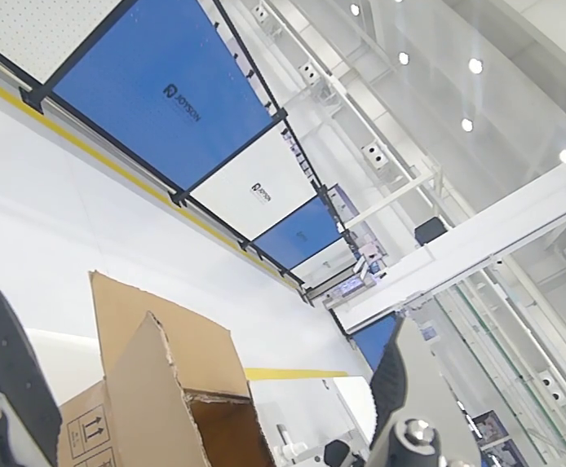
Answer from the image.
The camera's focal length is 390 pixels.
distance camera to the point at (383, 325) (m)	7.255
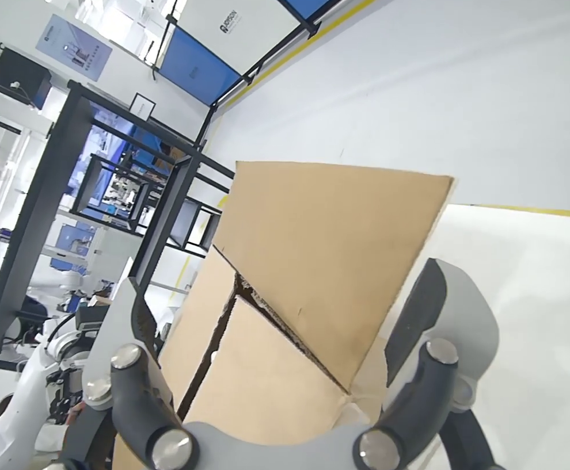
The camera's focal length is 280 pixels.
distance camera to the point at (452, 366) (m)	0.065
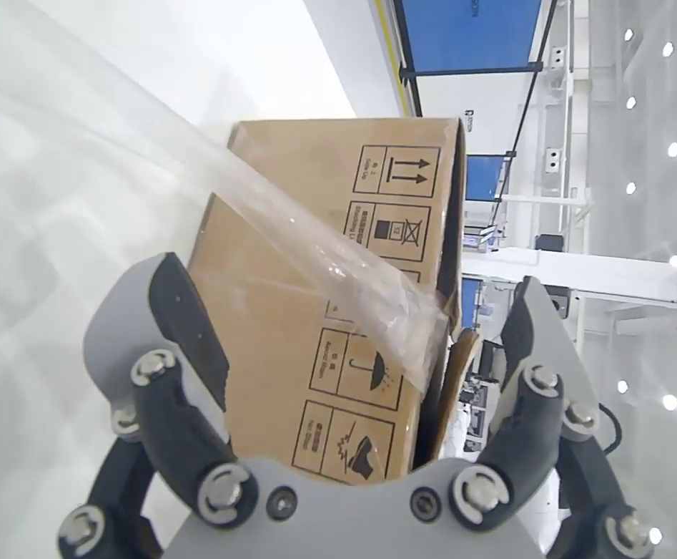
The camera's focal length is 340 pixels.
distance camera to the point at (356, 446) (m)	0.169
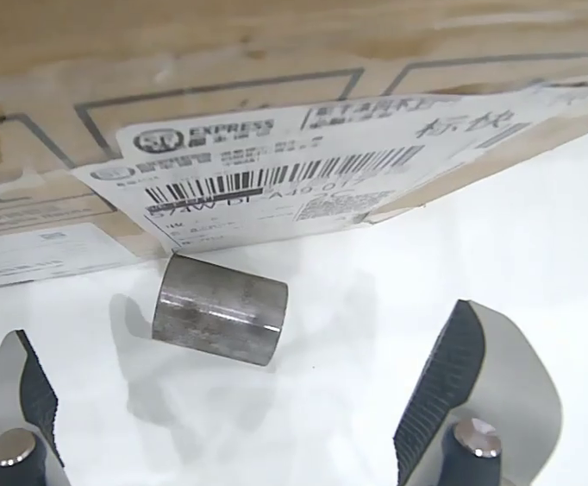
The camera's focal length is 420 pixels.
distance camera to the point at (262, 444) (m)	0.186
